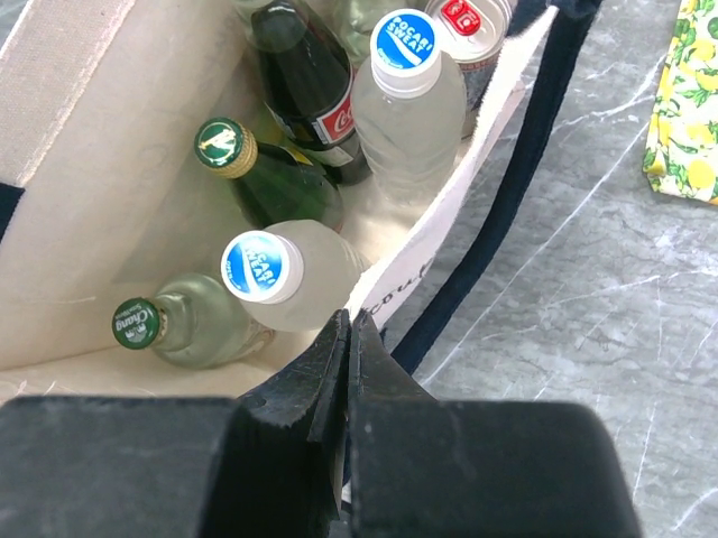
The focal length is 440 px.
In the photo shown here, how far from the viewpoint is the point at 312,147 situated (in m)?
0.29

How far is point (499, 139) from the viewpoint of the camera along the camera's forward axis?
1.249ft

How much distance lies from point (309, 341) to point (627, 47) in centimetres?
37.3

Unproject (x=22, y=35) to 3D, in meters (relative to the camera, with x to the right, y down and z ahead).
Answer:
(-0.121, -0.081, 0.154)

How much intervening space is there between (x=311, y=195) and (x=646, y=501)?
35.3 cm

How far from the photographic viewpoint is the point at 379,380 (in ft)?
0.28

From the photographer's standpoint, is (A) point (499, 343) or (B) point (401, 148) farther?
(A) point (499, 343)

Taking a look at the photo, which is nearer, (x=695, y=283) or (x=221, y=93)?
(x=221, y=93)

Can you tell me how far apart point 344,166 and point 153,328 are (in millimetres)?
184

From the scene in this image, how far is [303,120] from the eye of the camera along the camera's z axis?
10.03 inches

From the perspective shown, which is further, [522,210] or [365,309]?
[522,210]

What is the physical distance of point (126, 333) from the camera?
0.745 ft

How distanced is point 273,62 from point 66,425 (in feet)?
0.70

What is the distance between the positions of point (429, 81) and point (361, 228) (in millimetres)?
205

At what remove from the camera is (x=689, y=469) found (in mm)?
344

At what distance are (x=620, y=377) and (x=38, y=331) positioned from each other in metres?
0.40

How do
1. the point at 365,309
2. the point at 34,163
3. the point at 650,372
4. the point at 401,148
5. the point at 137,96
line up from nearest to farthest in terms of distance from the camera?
the point at 365,309
the point at 34,163
the point at 137,96
the point at 401,148
the point at 650,372

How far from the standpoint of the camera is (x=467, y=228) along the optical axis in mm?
380

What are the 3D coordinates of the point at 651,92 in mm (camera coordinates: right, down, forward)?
(240, -147, 370)

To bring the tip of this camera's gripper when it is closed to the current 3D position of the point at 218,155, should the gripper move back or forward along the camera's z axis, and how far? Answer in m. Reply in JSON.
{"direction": "forward", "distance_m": 0.061}

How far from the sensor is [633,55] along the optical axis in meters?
0.37

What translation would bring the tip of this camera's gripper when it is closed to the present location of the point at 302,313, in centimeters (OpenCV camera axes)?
(-2.6, 0.4, 6.1)

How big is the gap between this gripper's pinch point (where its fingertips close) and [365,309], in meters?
0.01

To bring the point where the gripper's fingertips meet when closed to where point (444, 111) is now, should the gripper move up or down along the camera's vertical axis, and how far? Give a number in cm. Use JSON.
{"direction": "up", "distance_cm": 9.4}

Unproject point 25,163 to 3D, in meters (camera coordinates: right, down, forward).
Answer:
(-0.135, -0.040, 0.171)

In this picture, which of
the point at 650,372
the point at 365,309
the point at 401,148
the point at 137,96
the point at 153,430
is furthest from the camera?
the point at 650,372

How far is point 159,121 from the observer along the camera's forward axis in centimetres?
21.8
